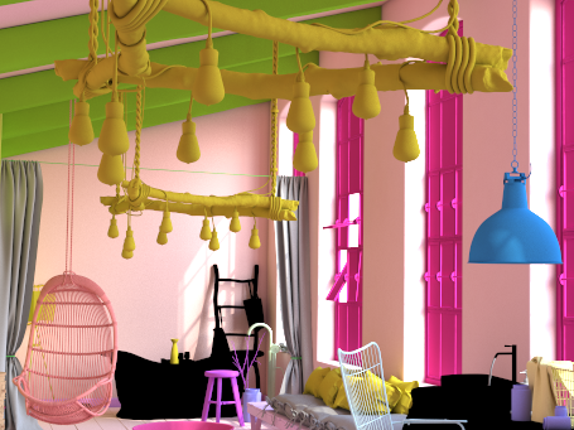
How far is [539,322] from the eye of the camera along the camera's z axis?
7373 millimetres

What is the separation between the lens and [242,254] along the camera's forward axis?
14.2 m

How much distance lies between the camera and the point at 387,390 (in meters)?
9.16

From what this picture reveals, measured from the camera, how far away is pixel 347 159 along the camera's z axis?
39.1 feet

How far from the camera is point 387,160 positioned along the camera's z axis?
1006 centimetres

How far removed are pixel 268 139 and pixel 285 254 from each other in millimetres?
2481

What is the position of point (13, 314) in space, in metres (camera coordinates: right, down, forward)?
(-2.80, 1.02, 11.58)

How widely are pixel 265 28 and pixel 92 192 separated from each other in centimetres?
1037

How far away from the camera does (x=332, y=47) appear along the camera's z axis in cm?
382

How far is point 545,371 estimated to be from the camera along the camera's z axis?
20.4 feet

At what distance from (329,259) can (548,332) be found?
494cm

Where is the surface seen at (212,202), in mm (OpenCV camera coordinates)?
(-615, -105, 9307)

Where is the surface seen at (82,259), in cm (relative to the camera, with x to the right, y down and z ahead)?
(-247, 53, 1369)

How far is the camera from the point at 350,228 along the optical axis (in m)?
12.2

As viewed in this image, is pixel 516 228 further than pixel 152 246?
No

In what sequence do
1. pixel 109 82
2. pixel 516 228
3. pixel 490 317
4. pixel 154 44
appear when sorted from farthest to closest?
1. pixel 154 44
2. pixel 490 317
3. pixel 516 228
4. pixel 109 82

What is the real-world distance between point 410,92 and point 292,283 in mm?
3507

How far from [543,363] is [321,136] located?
20.5ft

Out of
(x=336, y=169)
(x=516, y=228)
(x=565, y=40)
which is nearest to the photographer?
(x=516, y=228)

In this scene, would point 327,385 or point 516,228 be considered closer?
point 516,228

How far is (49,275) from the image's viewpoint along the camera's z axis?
13584mm

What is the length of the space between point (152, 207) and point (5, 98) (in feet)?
5.37

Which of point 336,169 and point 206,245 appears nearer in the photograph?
point 336,169
